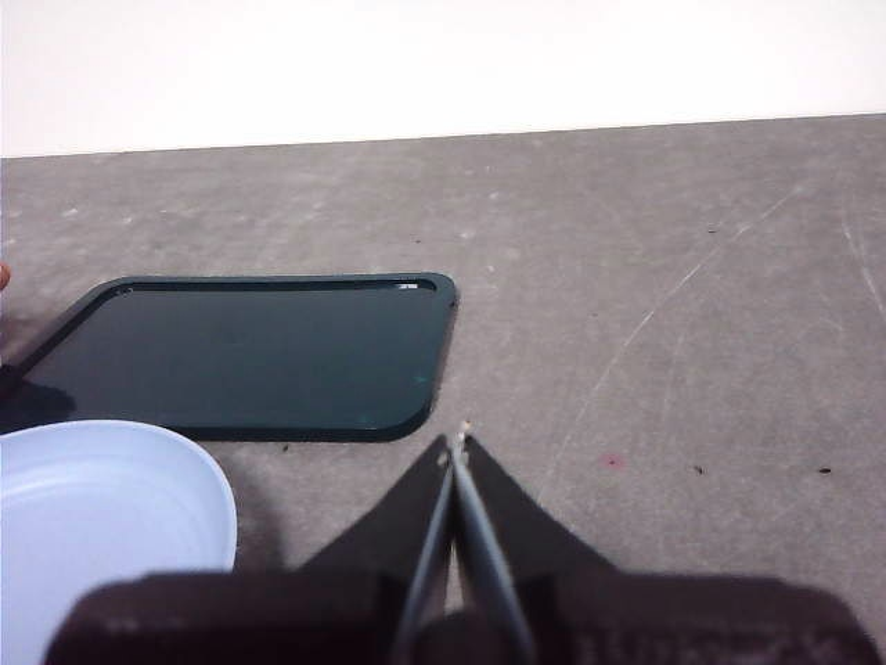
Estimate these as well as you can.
From the middle of the image, which direction, left or right, should a sideways sweep go so that it meets the plate at column 108, row 499 on its way to the border?
Answer:
Left
To spot the black tray at column 236, row 359 near the beginning of an edge-to-edge sweep of the photo, should the sweep begin at the right or left edge?
Answer:
Left
